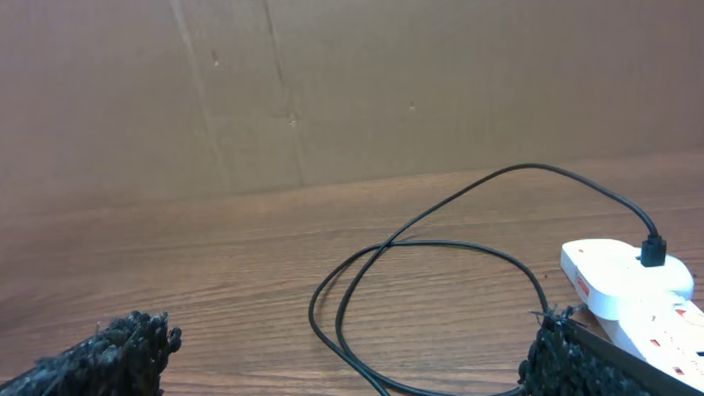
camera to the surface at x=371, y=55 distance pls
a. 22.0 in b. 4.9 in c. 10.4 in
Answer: a. 22.0 in
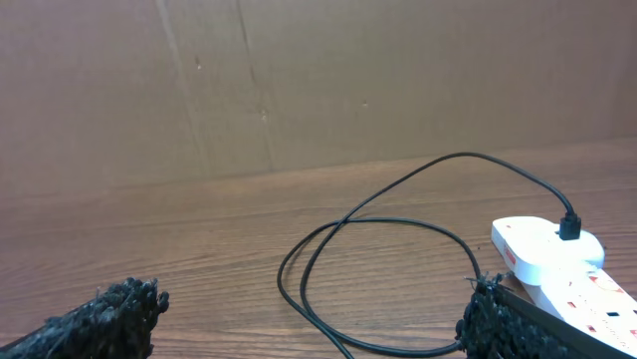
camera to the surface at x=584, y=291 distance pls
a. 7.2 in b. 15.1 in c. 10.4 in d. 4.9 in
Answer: c. 10.4 in
